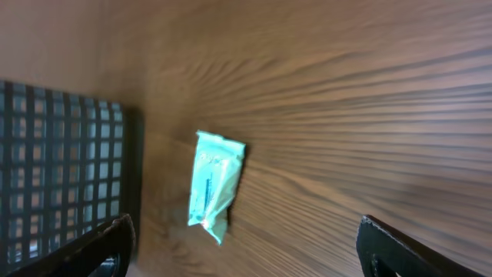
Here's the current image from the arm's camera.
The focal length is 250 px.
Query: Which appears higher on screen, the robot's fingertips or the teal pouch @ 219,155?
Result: The teal pouch @ 219,155.
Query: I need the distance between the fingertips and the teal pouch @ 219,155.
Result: 20.9 cm.
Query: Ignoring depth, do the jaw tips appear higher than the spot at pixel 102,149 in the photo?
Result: No.
